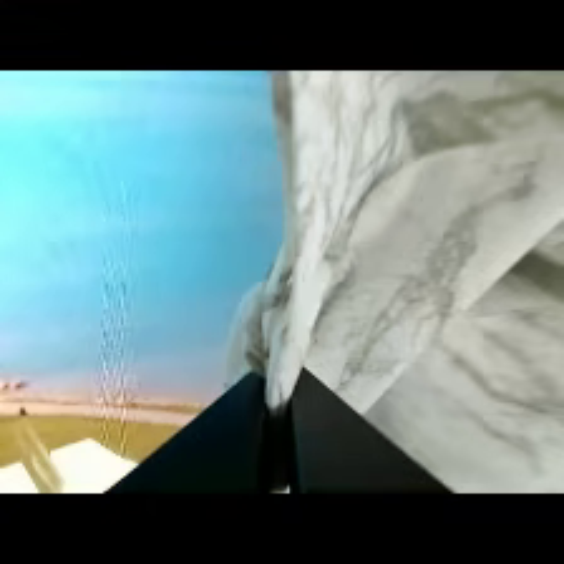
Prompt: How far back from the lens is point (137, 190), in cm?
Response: 26.1 centimeters

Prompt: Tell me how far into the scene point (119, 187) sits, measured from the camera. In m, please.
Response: 0.256 meters

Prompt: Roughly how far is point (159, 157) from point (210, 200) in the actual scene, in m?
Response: 0.033 meters

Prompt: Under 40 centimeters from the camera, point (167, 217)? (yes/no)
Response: Yes

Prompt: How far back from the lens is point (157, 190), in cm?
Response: 26.6 centimeters

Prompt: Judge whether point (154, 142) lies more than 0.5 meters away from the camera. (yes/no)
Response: No

